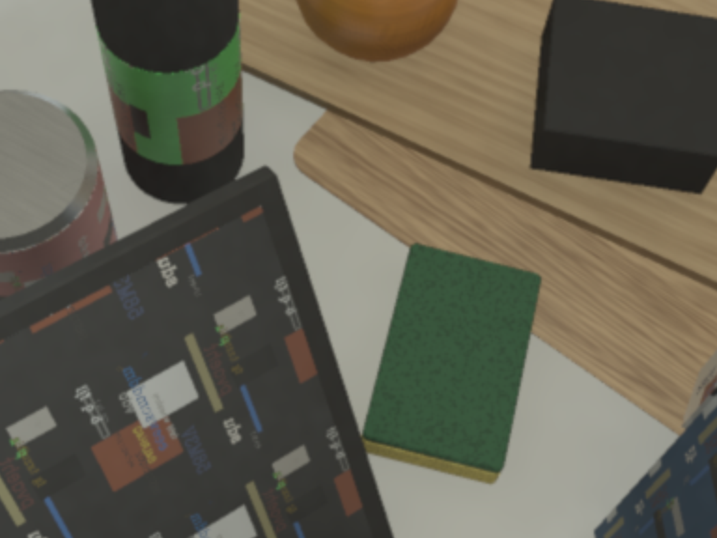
Operator: Which is at less depth: the can at (8, 193) or the box at (630, 94)?
A: the box
B: the can
Robot: B
Operator: depth of the bottle at (165, 4)
A: 49.6 cm
B: 87.9 cm
Robot: A
Operator: If you measured straight from the bottle at (165, 4) to the box at (630, 94) with a ruler, what would you get?
A: 24.0 cm
B: 12.8 cm
Robot: A
Operator: What's the range from the camera to the spot at (135, 155)?
A: 104.2 cm
B: 60.3 cm
Robot: B
Operator: Can you see whether the spot at (14, 344) or the spot at (394, 316) is farther from the camera?
A: the spot at (14, 344)
B: the spot at (394, 316)
Robot: B
Operator: Camera-to-spot at (609, 208) range?
A: 63.5 cm
B: 94.7 cm
Robot: A
Operator: Is it more than 30 cm from the camera to the spot at (191, 185)?
A: No
B: Yes
Robot: B
